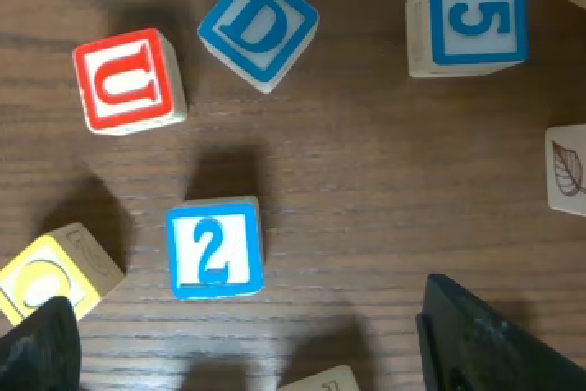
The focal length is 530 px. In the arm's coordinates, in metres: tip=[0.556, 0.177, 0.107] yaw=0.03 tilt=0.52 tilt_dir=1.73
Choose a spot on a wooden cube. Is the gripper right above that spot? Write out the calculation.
Wooden cube: at (63, 266)
Spot straight below the gripper: (252, 267)
Offset right in the picture ≈ -0.063 m
Offset up in the picture ≈ -0.001 m
Picture right, in the arm's axes = (cos(yaw), sin(yaw)) = (cos(0.03), sin(0.03)) = (1.000, 0.030)
Picture up, in the arm's axes = (-sin(yaw), cos(yaw)) = (-0.030, 1.000)
Move = offset right × picture right + offset up × picture up = -0.063 × (1.000, 0.030) + (-0.001) × (-0.030, 1.000) = (-0.063, -0.003) m
Goal = tip + move = (0.556, 0.177) + (-0.063, -0.003) = (0.493, 0.174) m
Distance to move = √((-0.063)² + (-0.003)²) = 0.063 m
Lined up (within 0.02 m)? 0.063 ≥ 0.02, so no
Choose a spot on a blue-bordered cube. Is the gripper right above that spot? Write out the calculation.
Blue-bordered cube: at (212, 225)
Spot straight below the gripper: (252, 267)
Offset right in the picture ≈ -0.013 m
Offset up in the picture ≈ 0.013 m
Picture right, in the arm's axes = (cos(yaw), sin(yaw)) = (cos(0.03), sin(0.03)) = (1.000, 0.030)
Picture up, in the arm's axes = (-sin(yaw), cos(yaw)) = (-0.030, 1.000)
Move = offset right × picture right + offset up × picture up = -0.013 × (1.000, 0.030) + 0.013 × (-0.030, 1.000) = (-0.013, 0.013) m
Goal = tip + move = (0.556, 0.177) + (-0.013, 0.013) = (0.543, 0.190) m
Distance to move = √((-0.013)² + 0.013²) = 0.018 m
Lined up (within 0.02 m)? 0.018 < 0.02, so yes
